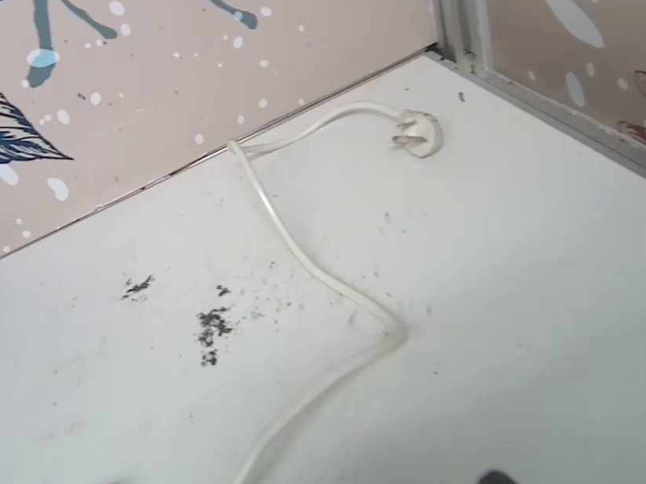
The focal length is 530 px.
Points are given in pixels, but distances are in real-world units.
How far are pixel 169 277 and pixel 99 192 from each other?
0.663 feet

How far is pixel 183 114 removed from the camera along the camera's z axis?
0.542 meters

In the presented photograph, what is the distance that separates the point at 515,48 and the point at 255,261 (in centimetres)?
33.1

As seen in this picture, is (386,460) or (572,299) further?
(572,299)

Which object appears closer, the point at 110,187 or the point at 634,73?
the point at 634,73

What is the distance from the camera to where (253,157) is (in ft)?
1.661

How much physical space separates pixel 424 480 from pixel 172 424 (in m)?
0.143

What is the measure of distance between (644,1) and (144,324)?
1.293 feet

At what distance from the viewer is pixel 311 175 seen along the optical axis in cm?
46.0

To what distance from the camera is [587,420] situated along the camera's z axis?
27.2 cm

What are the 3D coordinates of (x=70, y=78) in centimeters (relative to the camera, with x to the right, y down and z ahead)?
(-25.5, -15.5, 48.2)

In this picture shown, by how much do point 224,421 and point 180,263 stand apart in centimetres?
14.9

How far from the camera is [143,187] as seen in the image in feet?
1.836

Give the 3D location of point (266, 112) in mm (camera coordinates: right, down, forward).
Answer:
(-66, -135, 574)

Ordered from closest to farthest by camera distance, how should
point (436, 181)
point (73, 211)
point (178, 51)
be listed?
point (436, 181) < point (178, 51) < point (73, 211)

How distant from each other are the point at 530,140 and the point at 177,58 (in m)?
0.326

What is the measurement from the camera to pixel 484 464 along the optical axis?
265 millimetres

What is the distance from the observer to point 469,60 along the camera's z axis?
1.942 ft

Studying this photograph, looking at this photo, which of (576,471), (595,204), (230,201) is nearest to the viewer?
(576,471)

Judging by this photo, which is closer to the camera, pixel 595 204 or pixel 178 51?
pixel 595 204

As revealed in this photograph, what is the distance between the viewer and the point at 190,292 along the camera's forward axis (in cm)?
39.3

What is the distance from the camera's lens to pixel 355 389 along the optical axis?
306mm

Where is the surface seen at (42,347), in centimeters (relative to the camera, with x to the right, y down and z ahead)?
(-22.2, 7.9, 38.7)
